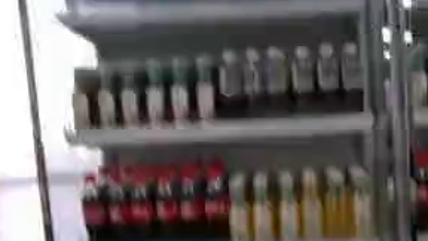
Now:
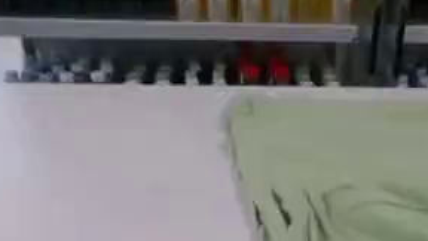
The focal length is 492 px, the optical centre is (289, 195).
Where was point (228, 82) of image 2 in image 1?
out of view
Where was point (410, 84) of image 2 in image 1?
out of view
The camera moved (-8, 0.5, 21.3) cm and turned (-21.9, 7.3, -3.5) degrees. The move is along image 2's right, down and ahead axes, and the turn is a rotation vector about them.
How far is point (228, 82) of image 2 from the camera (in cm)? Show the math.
Match in image 1: out of view, so can't triangulate
Depth ≈ 127.5 cm
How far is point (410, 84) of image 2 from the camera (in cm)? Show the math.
Match in image 1: out of view, so can't triangulate
Depth ≈ 137.9 cm
